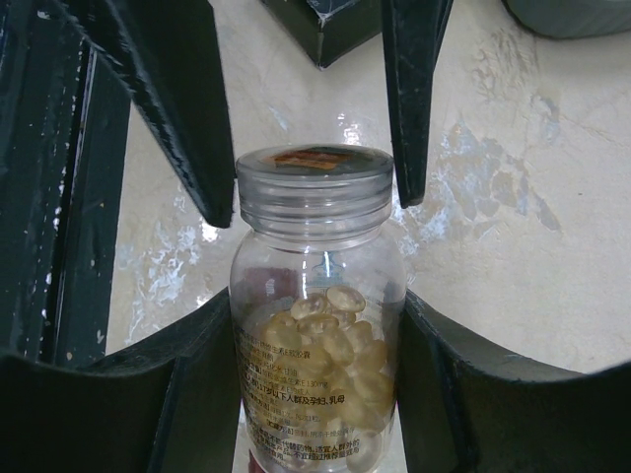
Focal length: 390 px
Along the optical axis, what's the offset from the spot at pixel column 161, row 363 to the spot at pixel column 177, row 273 in inches? Answer in JSON.
=> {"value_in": 8.2}
I need to know: is the spot at pixel column 595, row 226 nearer the camera than the spot at pixel column 272, row 165 is? Answer in JSON.
=> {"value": false}
In this photo, does the spot at pixel column 333, row 114 lie less than 5 inches from the point the shot was taken from? Answer in JSON.
=> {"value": false}
How far back from the lens is the spot at pixel column 486, row 357 in inches? Answer in JSON.
=> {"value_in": 3.1}
What's the camera's distance to the spot at pixel column 226, row 345 in inches? Answer in JSON.
=> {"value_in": 4.1}
